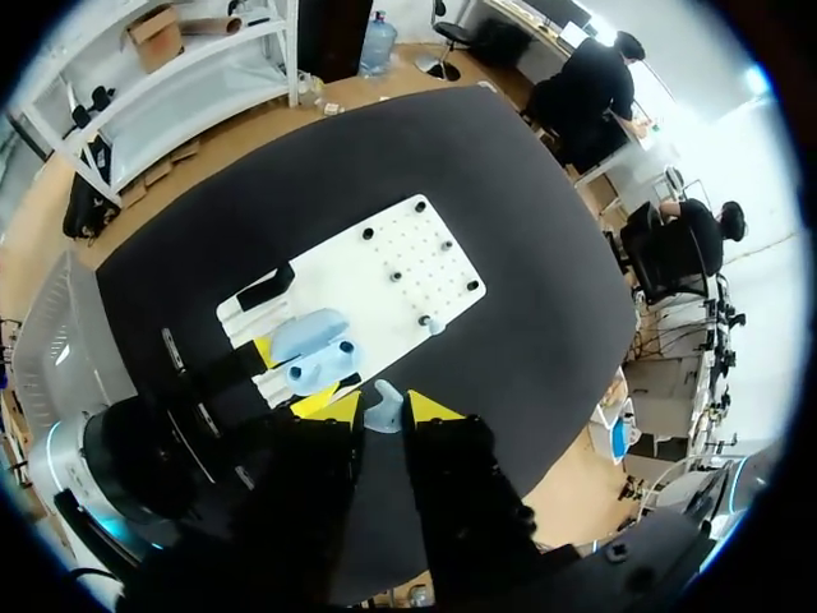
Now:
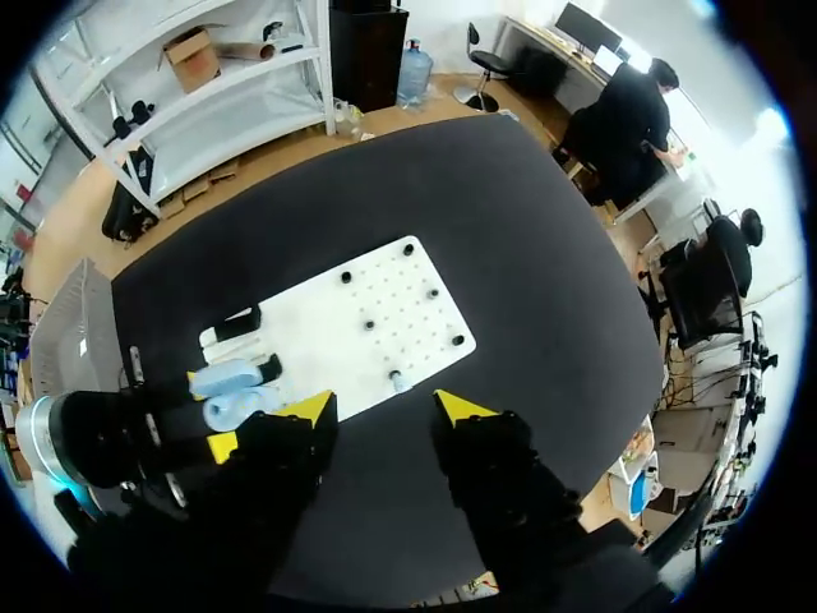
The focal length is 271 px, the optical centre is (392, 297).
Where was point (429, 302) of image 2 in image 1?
[443, 253]
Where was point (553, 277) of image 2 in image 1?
[540, 231]
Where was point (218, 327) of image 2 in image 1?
[241, 296]
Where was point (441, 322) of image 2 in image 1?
[455, 270]
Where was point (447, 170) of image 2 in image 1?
[442, 136]
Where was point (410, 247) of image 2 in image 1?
[422, 204]
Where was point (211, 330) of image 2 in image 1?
[230, 300]
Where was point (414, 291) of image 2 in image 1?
[429, 244]
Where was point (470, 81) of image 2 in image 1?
[431, 50]
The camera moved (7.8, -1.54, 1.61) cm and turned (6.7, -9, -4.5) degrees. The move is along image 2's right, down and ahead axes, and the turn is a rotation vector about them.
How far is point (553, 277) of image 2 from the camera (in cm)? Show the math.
In image 1: (540, 231)
Lens distortion: too large to triangulate
Estimated depth ~ 34.3 cm
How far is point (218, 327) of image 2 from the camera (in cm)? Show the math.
In image 1: (241, 296)
Lens distortion: too large to triangulate
Estimated depth ~ 25.2 cm
